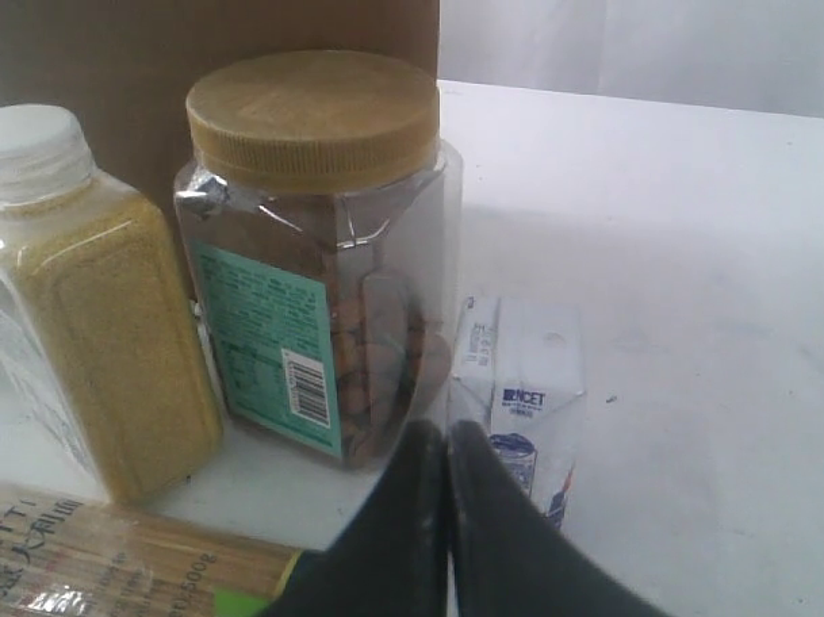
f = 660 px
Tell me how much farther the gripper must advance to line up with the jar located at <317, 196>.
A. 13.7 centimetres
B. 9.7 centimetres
A
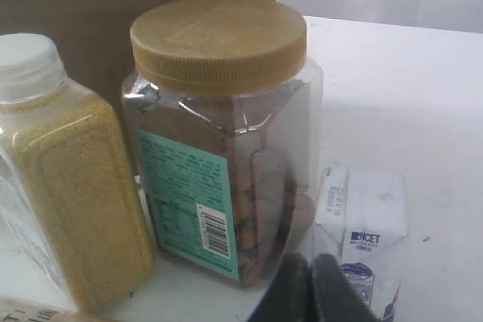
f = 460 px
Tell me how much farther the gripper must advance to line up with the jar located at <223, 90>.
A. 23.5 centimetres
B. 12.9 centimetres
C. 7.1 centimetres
B
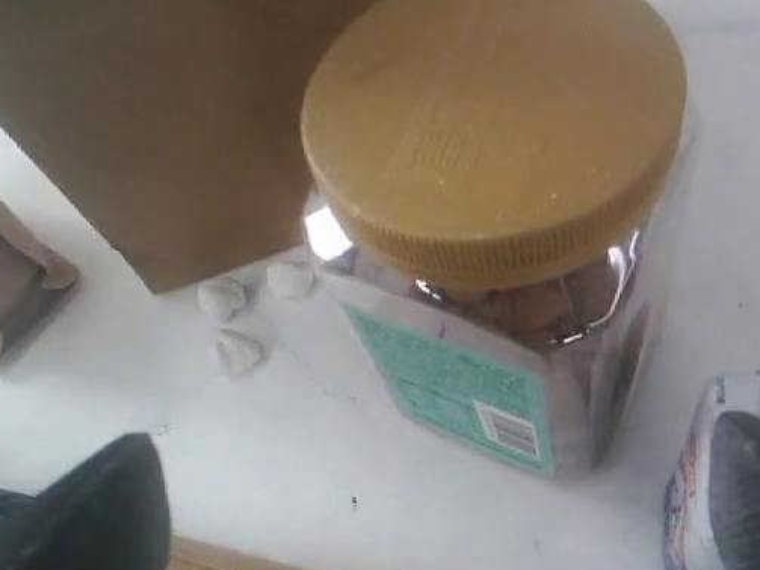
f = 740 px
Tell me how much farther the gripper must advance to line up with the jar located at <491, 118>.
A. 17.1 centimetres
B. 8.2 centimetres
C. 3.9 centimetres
B
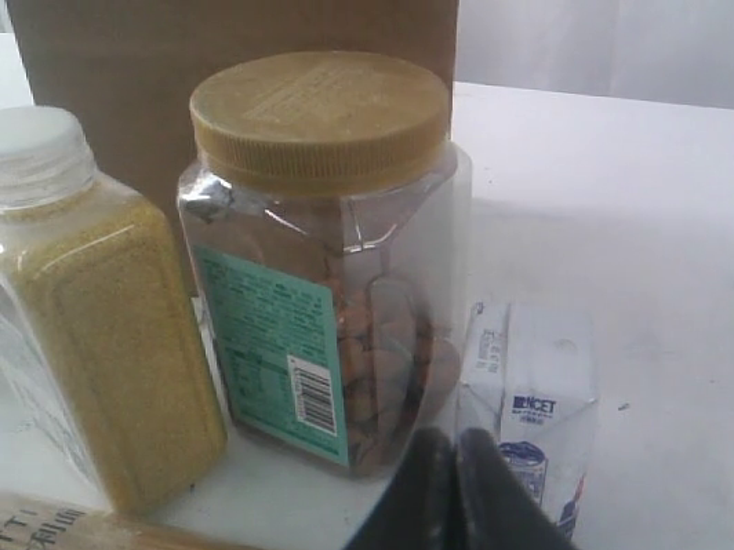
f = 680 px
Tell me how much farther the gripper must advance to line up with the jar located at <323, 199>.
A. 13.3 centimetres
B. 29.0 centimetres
A
